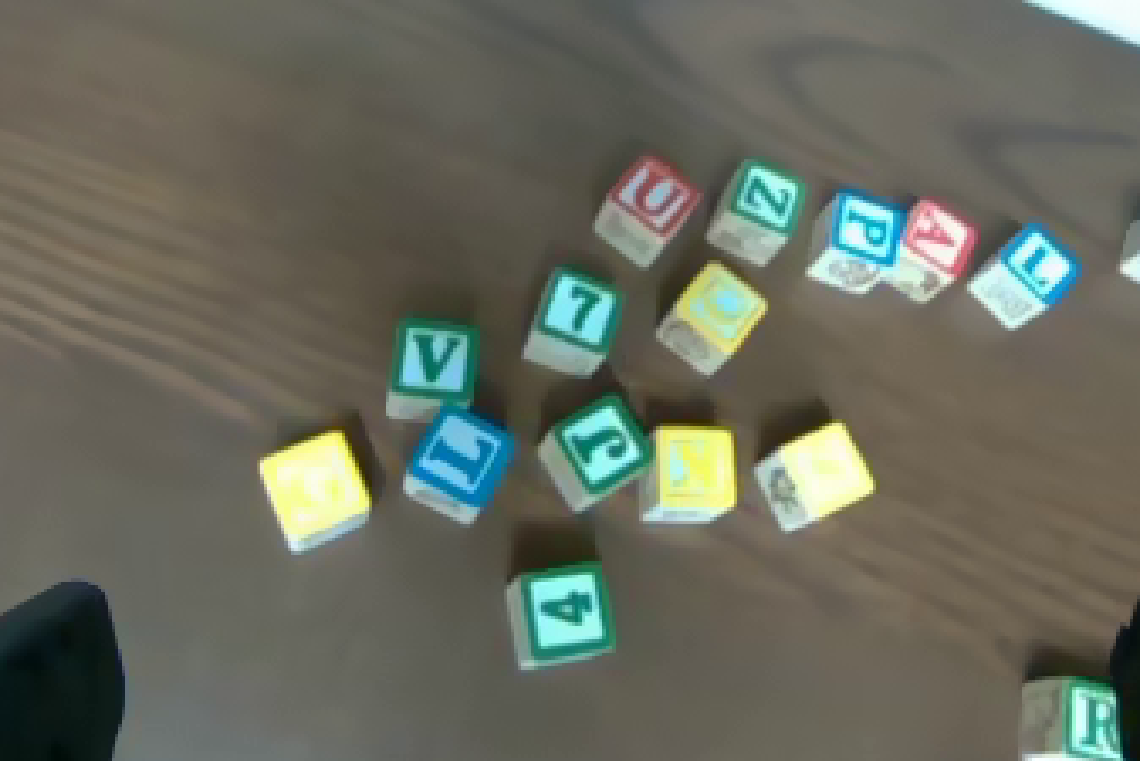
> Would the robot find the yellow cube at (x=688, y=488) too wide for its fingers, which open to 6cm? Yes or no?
no
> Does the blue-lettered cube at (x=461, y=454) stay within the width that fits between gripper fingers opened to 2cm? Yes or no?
no
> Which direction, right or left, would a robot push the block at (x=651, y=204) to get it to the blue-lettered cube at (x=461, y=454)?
left
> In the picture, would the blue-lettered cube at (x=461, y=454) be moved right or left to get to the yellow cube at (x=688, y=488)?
right
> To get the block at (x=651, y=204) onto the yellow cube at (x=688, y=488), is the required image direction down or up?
down
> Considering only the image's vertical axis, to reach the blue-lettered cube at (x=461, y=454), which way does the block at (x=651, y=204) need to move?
down
